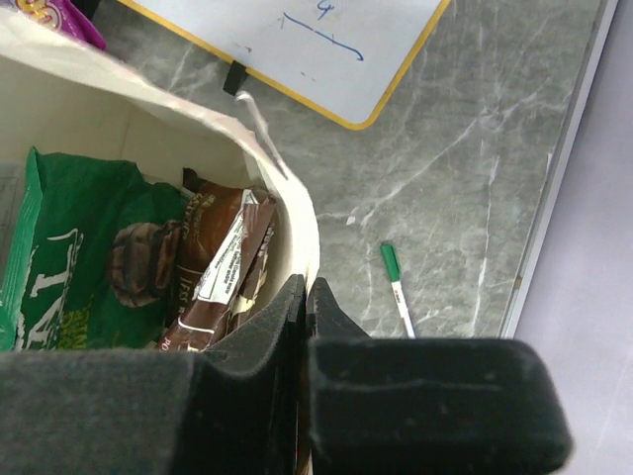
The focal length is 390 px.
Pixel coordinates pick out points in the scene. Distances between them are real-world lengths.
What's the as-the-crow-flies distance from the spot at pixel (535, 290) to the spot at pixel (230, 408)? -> 0.483 m
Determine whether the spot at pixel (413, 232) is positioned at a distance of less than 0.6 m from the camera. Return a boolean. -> True
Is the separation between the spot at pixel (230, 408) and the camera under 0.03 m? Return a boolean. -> False
